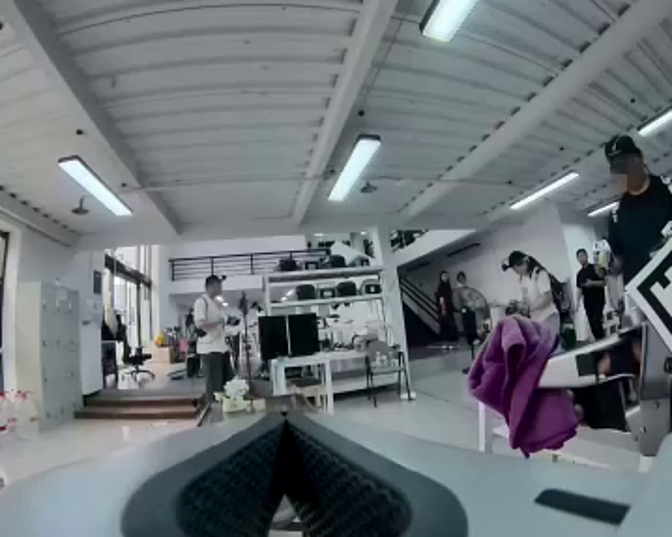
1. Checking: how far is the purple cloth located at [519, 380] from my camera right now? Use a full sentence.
The camera sees the purple cloth located at [519, 380] at a depth of 0.25 m.
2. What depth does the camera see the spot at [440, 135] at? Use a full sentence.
The spot at [440, 135] has a depth from the camera of 3.05 m.
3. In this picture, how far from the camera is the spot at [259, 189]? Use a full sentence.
From the lens, the spot at [259, 189] is about 3.66 m away.
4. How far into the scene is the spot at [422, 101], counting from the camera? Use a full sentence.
From where the picture was taken, the spot at [422, 101] is about 2.46 m away.
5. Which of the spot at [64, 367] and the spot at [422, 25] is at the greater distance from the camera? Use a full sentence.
Between the spot at [64, 367] and the spot at [422, 25], the greater distance from the camera belongs to the spot at [64, 367].
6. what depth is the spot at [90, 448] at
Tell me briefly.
The depth at the spot at [90, 448] is 1.95 m.
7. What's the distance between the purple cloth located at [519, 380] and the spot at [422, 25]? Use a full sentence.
The spot at [422, 25] lies at a distance from the purple cloth located at [519, 380] of about 1.86 m.
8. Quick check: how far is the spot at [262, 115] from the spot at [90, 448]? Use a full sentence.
The distance from the spot at [262, 115] to the spot at [90, 448] is 3.80 m.
